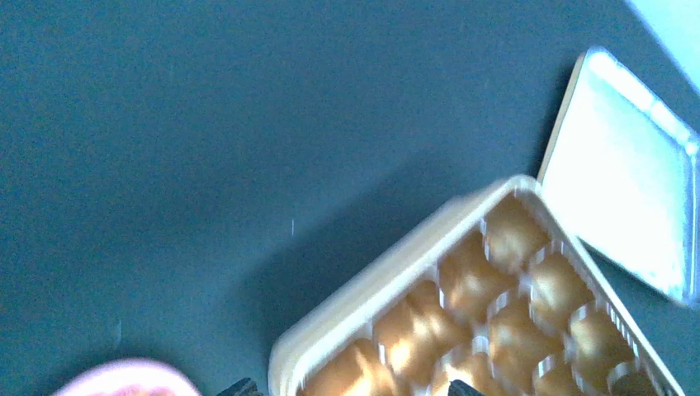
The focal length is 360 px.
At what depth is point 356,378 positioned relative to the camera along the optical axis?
196mm

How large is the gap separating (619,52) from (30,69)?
489 mm

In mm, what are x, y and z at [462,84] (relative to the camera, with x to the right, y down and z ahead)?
(86, -92, 281)

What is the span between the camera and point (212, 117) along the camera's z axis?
0.21 metres

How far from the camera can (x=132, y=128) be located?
0.19m

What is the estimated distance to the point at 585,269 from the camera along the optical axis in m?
0.20

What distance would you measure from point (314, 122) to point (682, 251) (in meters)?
0.35

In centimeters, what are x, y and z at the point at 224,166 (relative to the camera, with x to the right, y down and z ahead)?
(-7.3, -2.0, 20.2)

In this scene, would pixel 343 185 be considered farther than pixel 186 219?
Yes

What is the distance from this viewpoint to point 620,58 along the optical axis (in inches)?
14.46

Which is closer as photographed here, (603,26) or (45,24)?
(45,24)

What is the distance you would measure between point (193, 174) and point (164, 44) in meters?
0.08

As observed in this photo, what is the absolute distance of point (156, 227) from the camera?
183mm

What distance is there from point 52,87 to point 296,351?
0.604 ft

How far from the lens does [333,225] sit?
21.7 centimetres

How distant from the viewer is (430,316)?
21.2cm

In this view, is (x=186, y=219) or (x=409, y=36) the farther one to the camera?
(x=409, y=36)

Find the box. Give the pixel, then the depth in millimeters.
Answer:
[396,264], 220 millimeters
